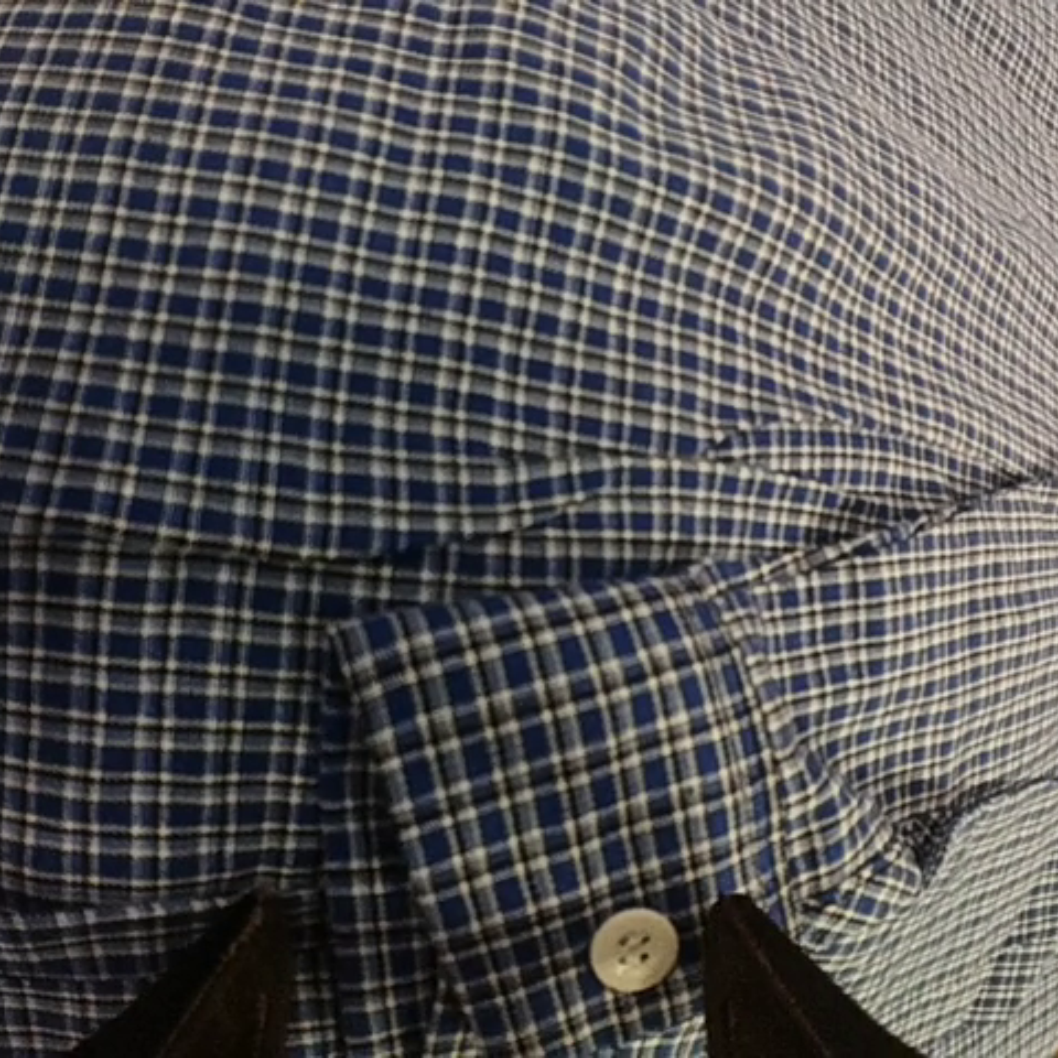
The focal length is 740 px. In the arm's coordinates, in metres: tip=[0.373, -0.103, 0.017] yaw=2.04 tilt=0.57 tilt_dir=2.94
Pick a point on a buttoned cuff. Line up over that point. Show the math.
Buttoned cuff: at (534, 728)
Spot straight below the gripper: (495, 935)
Error right in the picture ~ 0.005 m
Error up in the picture ~ 0.030 m
Picture right, in the arm's axes = (cos(yaw), sin(yaw)) = (cos(2.04), sin(2.04)) = (-0.452, 0.892)
Picture up, in the arm's axes = (-sin(yaw), cos(yaw)) = (-0.892, -0.452)
Move = error right * picture right + error up * picture up = 0.005 * (-0.452, 0.892) + 0.030 * (-0.892, -0.452) = (-0.029, -0.009) m
Goal = tip + move = (0.373, -0.103) + (-0.029, -0.009) = (0.344, -0.112) m
Distance to move = sqrt((-0.029)**2 + (-0.009)**2) = 0.030 m
Lined up to begin with (within 0.02 m)? 0.030 >= 0.02, so no
